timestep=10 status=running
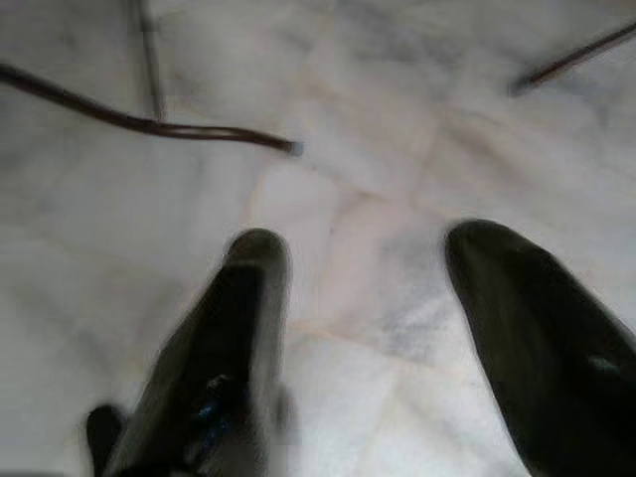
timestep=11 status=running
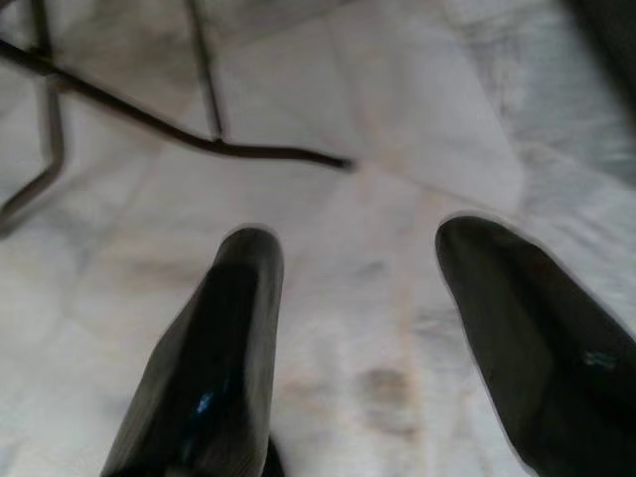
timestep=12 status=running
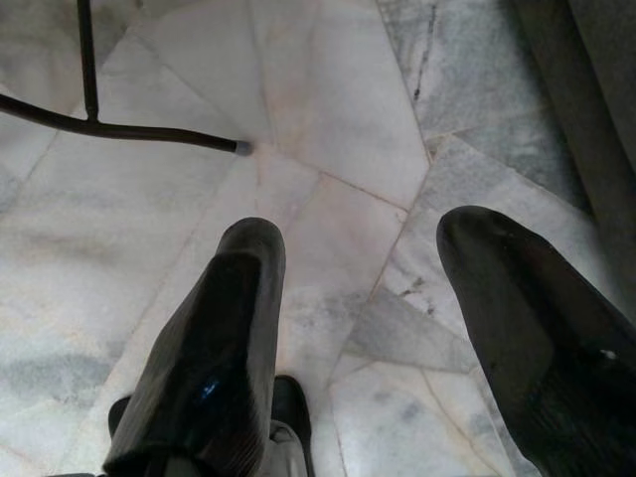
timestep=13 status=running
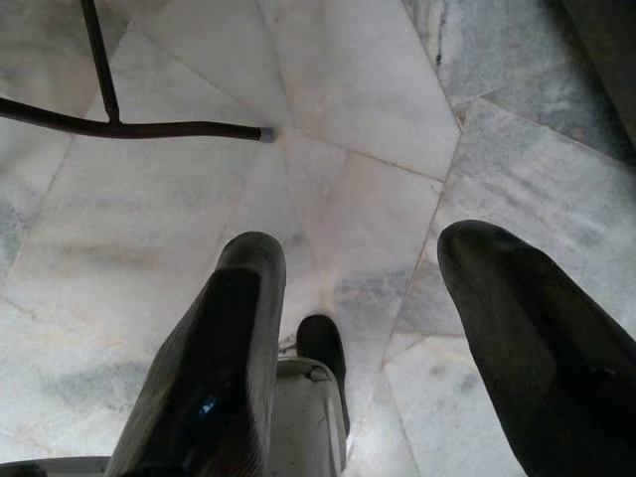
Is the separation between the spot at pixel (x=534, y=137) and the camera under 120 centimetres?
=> yes
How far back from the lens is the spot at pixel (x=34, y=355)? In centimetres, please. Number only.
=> 66.1
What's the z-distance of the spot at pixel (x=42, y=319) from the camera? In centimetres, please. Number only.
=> 66.8
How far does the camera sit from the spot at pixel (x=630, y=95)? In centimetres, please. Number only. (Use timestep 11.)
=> 79.6
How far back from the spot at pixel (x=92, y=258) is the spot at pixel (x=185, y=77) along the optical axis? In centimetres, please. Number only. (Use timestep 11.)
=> 11.1
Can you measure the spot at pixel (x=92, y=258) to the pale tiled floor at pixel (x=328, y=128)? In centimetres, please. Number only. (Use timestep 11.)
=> 49.6
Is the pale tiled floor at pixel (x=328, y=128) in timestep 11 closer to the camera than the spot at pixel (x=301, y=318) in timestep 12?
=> no
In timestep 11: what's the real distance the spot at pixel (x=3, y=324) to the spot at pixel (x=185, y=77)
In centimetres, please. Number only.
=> 55.7
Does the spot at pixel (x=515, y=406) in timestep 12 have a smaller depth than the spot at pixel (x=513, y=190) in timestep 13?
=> yes
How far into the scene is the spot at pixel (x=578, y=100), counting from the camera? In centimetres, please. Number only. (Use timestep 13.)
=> 66.5
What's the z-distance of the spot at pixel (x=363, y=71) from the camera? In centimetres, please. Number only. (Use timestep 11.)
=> 81.6
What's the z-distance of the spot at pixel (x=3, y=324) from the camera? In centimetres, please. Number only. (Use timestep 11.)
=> 66.2
